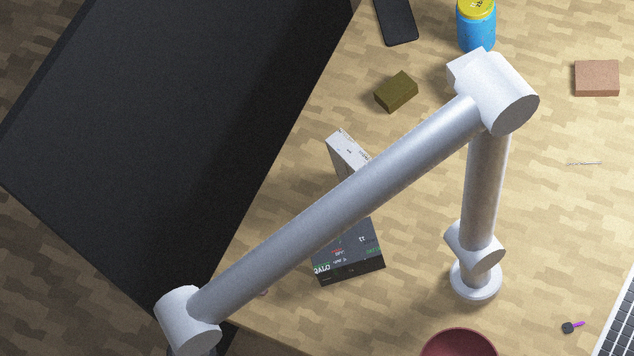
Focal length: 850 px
How far is the block seen at (395, 92) from me, looking through this camera in feet? Answer: 5.5 feet
Distance from camera: which is greater, pixel (487, 352) or pixel (175, 176)? Answer: pixel (175, 176)
I'd like to know the distance between the box seen at (596, 78) and the key seen at (570, 326). I need it in feet. Answer: 1.6 feet
Guess how far the box seen at (596, 78) is from the lens. I need it in feet. Answer: 5.3 feet
